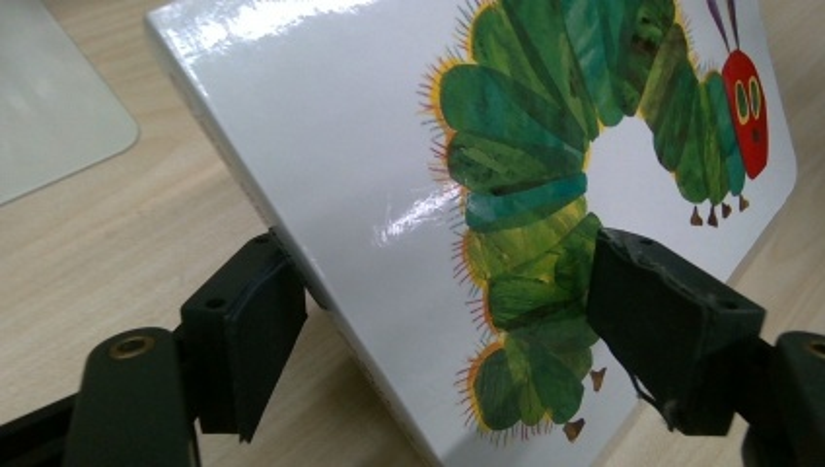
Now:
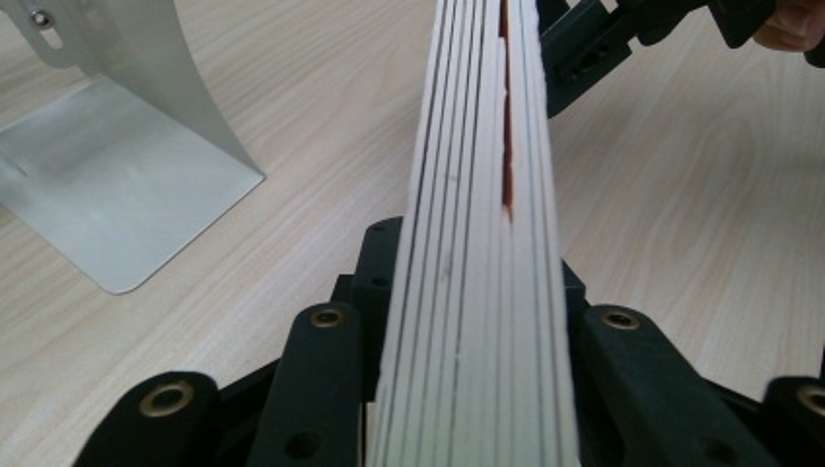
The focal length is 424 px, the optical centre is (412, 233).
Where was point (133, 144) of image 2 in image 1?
out of view
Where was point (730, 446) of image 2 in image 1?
on the gripper
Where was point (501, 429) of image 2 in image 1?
out of view
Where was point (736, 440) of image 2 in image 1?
on the gripper
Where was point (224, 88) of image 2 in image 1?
out of view
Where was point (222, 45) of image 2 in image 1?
out of view
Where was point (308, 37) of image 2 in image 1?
out of view
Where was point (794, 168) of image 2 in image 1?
out of view
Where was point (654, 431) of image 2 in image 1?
on the gripper
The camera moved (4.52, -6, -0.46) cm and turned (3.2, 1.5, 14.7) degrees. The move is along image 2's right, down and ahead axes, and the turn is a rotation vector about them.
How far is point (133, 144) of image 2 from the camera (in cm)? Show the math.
Same point in image 1: out of view, so can't triangulate
Estimated depth ≈ 22.2 cm
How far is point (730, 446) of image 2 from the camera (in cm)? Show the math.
Same point in image 1: it moves with the camera, so can't triangulate
Estimated depth ≈ 5.0 cm
